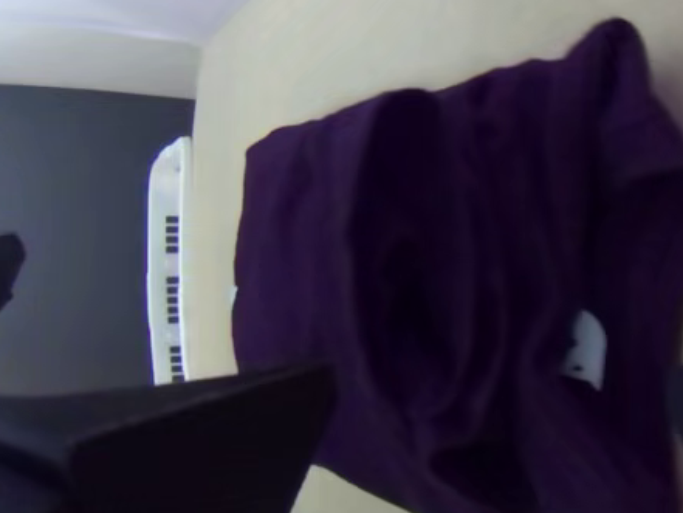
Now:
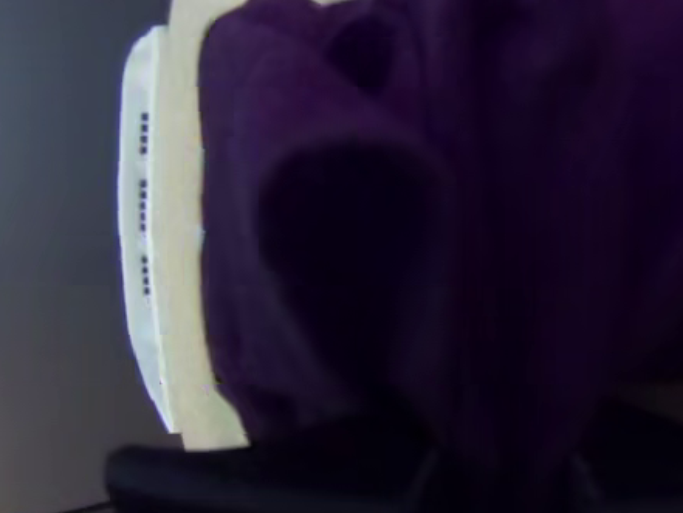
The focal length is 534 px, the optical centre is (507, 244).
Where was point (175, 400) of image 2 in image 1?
hidden
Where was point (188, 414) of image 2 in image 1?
hidden
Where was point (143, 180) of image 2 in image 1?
[172, 277]
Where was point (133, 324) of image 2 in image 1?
hidden
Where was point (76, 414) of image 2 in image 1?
hidden
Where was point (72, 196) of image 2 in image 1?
[101, 292]
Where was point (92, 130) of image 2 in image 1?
[119, 232]
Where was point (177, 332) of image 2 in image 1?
hidden
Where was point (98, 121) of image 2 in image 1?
[124, 224]
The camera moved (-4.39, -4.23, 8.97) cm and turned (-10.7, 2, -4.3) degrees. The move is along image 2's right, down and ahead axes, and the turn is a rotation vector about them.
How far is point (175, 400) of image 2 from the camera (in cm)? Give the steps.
Match in image 1: hidden, so can't triangulate
Depth by eye ≈ 59.0 cm
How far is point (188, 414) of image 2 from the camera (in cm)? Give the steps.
Match in image 1: hidden, so can't triangulate
Depth by eye ≈ 54.9 cm
